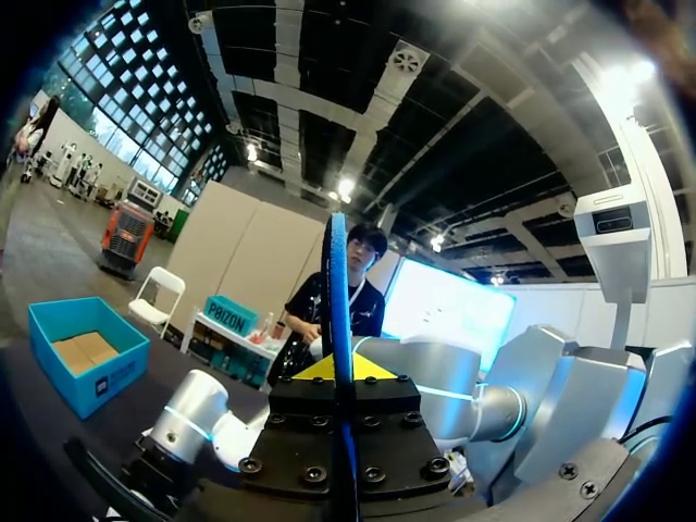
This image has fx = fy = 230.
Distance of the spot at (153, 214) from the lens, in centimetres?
260 cm
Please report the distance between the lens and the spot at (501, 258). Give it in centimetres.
524 cm
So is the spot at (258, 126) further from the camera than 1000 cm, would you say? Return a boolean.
False
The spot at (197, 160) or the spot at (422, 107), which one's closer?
The spot at (422, 107)
